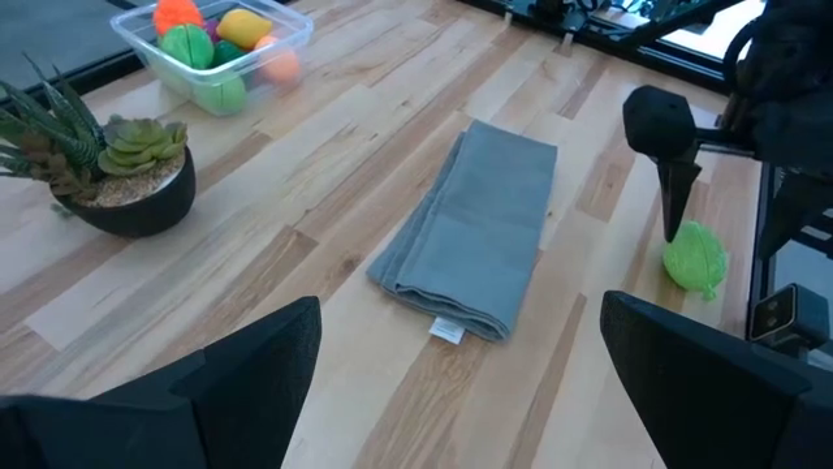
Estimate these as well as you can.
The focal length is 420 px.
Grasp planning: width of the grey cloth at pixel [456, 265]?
Something like 118 millimeters.
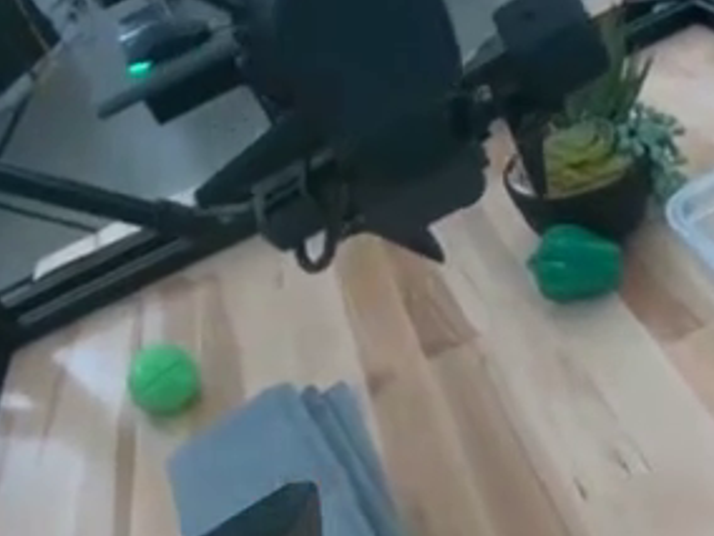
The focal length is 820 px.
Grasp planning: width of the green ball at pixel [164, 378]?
Something like 49 millimeters.
